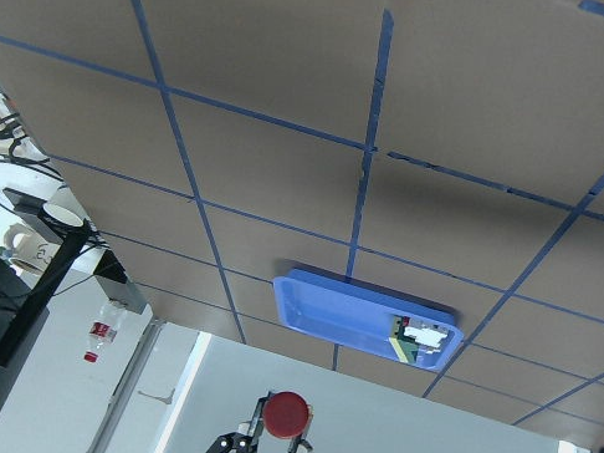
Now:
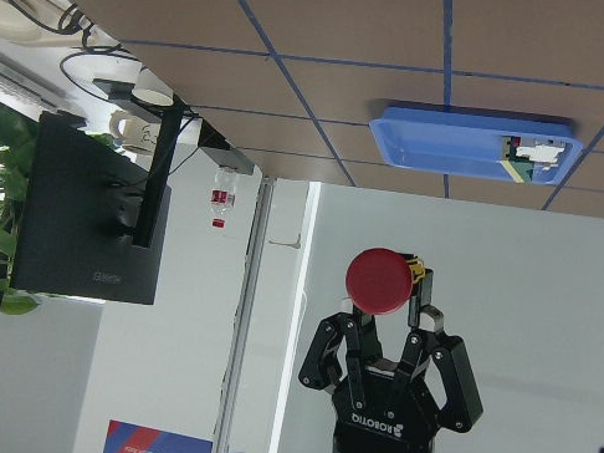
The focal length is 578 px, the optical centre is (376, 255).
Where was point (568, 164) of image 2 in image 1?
[449, 352]
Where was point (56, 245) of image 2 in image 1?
out of view
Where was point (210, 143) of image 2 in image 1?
[107, 273]
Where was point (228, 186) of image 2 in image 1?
[112, 320]
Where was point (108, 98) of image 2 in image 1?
[13, 210]
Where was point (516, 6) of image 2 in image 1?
[418, 201]
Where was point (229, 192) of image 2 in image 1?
[111, 327]
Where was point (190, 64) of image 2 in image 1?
[113, 191]
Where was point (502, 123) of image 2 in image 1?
[395, 302]
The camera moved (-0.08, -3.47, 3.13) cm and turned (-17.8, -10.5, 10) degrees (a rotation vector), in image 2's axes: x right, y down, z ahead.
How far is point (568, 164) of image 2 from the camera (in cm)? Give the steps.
Same point in image 1: (449, 352)
Lens distortion: small
Without the rotation = (449, 352) rotated by (17.8, 10.5, -10) degrees = (561, 147)
Shift in y = 147 − 164 = -17 px
Pixels from centre = 147 − 255 = -108 px
Depth = (focal length × move down − pixels from centre × move ahead) / shift = (578 × (-3.47) − (-108) × 3.13) / (-17) = (-2005.66 − (-338.04)) / (-17) = -1667.62 / (-17) = 98.1 cm
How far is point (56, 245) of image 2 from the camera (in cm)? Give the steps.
Same point in image 1: out of view, so can't triangulate
Depth ≈ 108.1 cm
